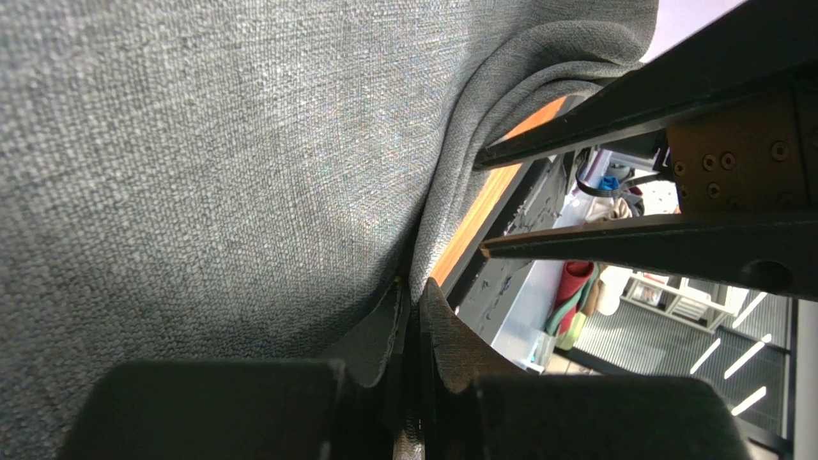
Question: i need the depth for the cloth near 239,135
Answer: 7.4cm

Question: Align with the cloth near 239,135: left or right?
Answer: left

